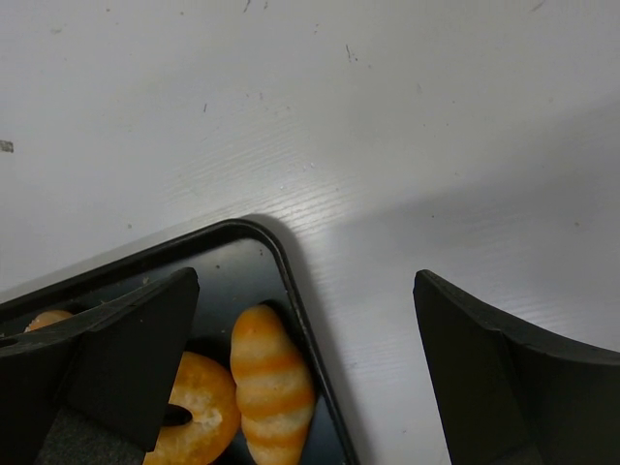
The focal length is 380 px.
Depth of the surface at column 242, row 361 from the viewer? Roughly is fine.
Approx. 27 cm
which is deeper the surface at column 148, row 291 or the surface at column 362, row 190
The surface at column 362, row 190
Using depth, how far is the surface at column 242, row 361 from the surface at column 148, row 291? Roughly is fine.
Approx. 18 cm
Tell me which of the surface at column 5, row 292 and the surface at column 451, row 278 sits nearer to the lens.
The surface at column 451, row 278
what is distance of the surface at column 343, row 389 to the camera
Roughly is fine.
Approx. 29 cm
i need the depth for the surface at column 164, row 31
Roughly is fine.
Approx. 29 cm
